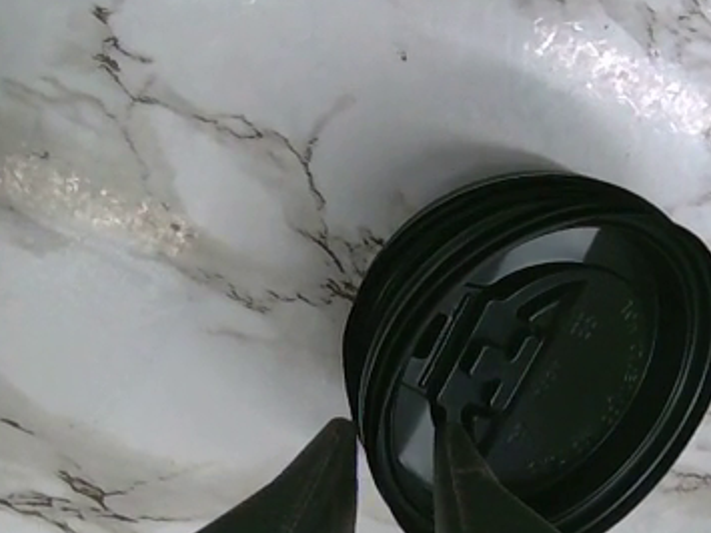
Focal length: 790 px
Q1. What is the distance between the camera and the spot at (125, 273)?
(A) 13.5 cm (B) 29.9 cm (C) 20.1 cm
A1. C

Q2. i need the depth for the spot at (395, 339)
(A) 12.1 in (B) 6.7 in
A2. B

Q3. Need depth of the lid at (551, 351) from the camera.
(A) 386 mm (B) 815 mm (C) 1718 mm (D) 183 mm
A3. D

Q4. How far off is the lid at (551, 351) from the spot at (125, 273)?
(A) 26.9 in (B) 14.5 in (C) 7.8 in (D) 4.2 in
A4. D

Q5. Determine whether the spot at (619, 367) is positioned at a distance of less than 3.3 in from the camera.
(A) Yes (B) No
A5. B

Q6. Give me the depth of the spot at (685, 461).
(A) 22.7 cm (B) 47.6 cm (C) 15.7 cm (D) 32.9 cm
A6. A

